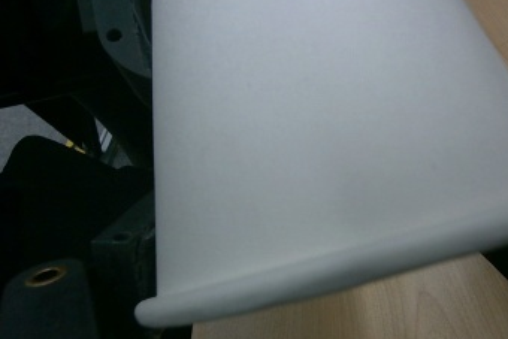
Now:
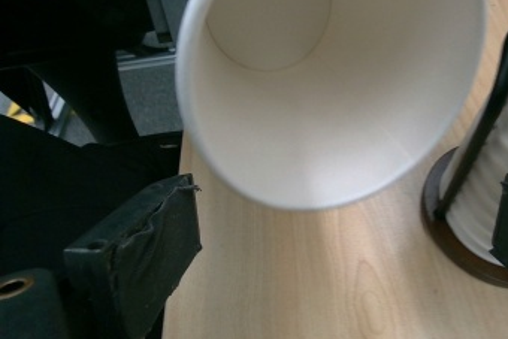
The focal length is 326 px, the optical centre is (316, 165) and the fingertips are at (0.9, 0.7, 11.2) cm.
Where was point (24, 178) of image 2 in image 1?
[53, 198]
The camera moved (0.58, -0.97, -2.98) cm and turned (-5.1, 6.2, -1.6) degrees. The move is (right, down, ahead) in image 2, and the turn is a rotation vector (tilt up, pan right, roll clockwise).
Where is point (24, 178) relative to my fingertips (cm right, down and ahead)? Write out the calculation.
Same point in image 1: (53, 198)
Lens distortion: small
Without the rotation = (53, 198) rotated by (5.1, -6.2, 1.6) degrees = (-10, 162)
Disparity in x = -10 − 24 = -34 px
Pixels from centre = -10 − 316 = -326 px
Depth = (focal length × move right − pixels from centre × move ahead) / disparity = (326 × 0.58 − (-326) × (-2.98)) / (-34) = (189.08 − 971.48) / (-34) = -782.4 / (-34) = 23.0 cm
Right of the camera ≈ -20.8 cm
Down from the camera ≈ 0.9 cm
Offset = (right, down, depth) − fingertips = (-20.8, 0.9, 23.0) − (0.9, 0.7, 11.2) = (-21.7, 0.2, 11.8) cm
Between the fingers? no
